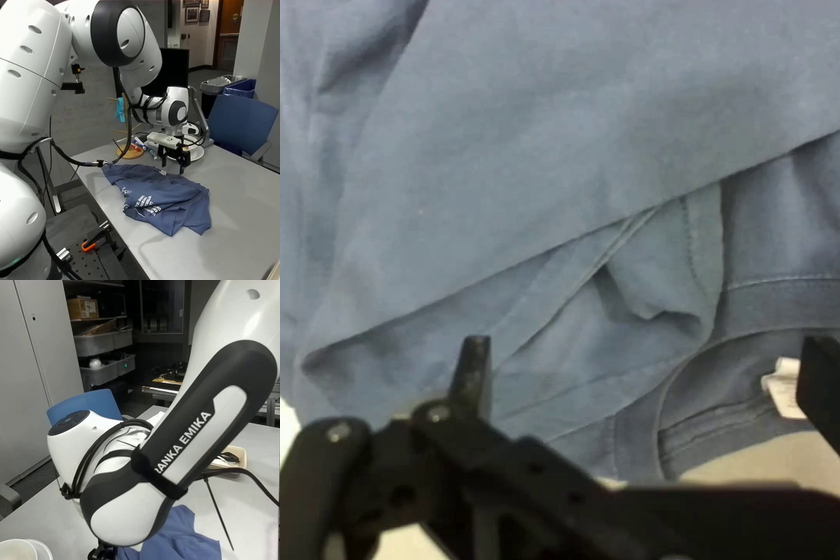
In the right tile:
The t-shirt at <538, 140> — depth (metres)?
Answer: About 0.206 metres from the camera.
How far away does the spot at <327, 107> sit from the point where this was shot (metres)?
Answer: Close to 0.230 metres.
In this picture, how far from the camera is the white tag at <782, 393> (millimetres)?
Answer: Roughly 246 millimetres from the viewpoint.
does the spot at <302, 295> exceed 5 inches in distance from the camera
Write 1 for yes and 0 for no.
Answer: 1
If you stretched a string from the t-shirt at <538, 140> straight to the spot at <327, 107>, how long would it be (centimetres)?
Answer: approx 9.3 centimetres
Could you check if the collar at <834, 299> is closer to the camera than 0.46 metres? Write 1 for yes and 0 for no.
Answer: 1
